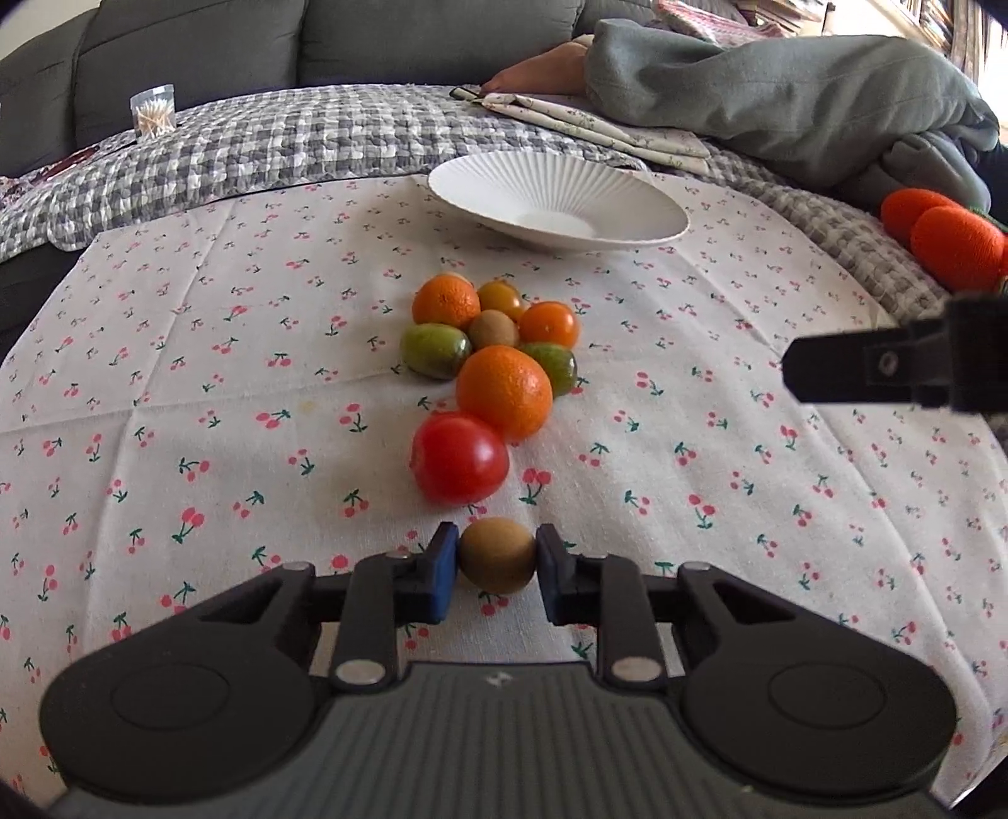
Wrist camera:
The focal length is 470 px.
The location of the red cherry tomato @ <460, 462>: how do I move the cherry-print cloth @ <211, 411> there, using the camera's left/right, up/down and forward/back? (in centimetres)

13 to the right; 2 down; 4 back

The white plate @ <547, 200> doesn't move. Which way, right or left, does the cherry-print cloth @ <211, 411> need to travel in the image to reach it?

right

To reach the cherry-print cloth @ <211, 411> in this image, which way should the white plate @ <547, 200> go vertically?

down

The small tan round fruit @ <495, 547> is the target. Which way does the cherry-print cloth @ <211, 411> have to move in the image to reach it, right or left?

right

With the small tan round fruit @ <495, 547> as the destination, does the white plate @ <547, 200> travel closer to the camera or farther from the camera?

closer

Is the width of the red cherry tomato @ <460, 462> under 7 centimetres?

Yes.

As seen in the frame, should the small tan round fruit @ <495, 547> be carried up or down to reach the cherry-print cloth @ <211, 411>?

up

